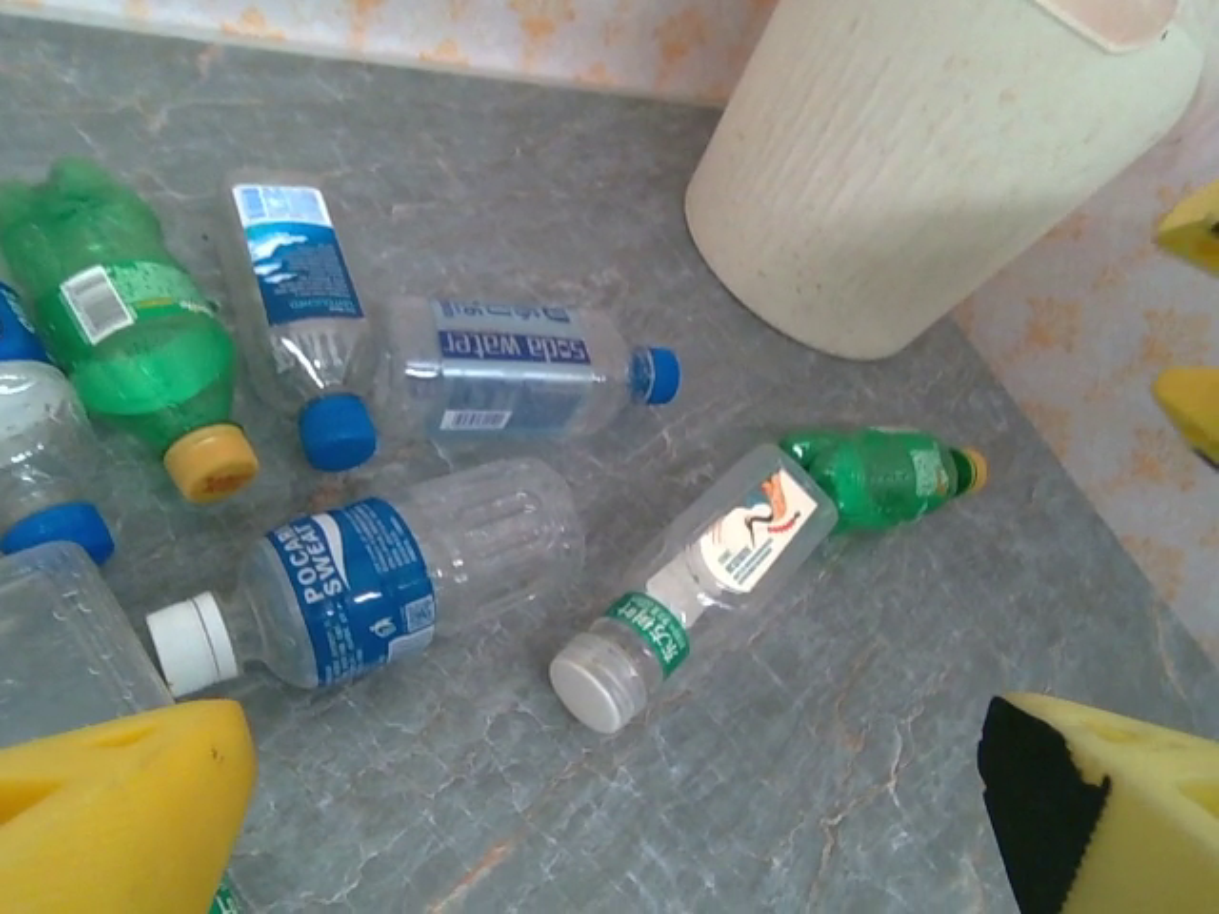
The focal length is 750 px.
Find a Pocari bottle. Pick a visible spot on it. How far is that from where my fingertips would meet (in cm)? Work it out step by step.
Where the fingertips would meet: at (609, 735), depth ~ 9.4 cm
Pocari bottle: at (345, 591), depth ~ 25.6 cm
Forward = object depth - fingertip depth = 25.6 - 9.4 = 16.2 cm
Right of the fingertips ~ -8.8 cm
Down from the fingertips ~ 1.1 cm
Straight-line distance = sqrt(forward**2 + right**2 + down**2) = sqrt(16.2**2 + (-8.8)**2 + 1.1**2) = 18.5 cm
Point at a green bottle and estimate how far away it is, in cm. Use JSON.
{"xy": [120, 315], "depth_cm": 28.2}
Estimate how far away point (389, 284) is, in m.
0.424
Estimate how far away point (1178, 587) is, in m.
0.603
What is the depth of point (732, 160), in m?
0.516
